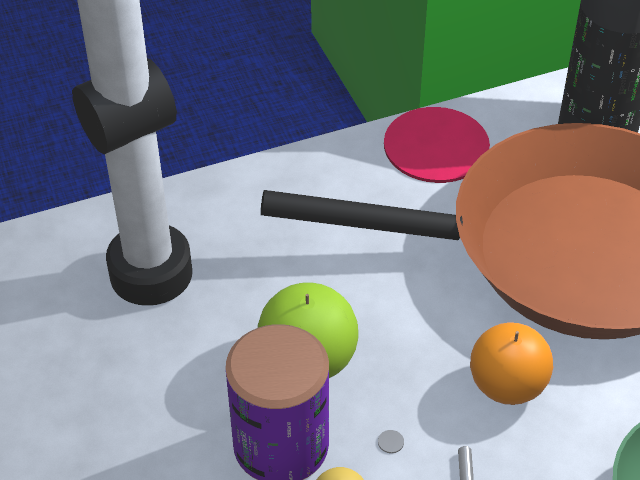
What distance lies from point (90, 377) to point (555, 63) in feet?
4.84

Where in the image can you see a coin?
(390, 441)

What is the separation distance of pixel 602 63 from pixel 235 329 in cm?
39.8

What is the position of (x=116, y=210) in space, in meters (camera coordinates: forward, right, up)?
(1.010, -0.164, 0.024)

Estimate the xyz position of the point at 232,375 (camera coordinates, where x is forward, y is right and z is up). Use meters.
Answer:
(0.882, -0.062, -0.096)

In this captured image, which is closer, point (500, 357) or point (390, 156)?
point (500, 357)

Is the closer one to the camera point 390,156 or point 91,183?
point 390,156

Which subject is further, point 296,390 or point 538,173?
point 538,173

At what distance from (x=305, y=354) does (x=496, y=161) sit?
33.0 cm

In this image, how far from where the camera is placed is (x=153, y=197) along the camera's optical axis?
992 millimetres

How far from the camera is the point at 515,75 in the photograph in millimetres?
2265

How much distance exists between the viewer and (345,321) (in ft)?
3.19

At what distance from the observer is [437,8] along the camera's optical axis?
6.809 ft

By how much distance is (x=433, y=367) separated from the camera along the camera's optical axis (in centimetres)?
102.1

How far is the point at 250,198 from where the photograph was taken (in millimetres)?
1150

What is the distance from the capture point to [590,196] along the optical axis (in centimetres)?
114.4

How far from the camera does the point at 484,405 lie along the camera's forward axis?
1.00 metres

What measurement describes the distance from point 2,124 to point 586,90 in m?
1.67
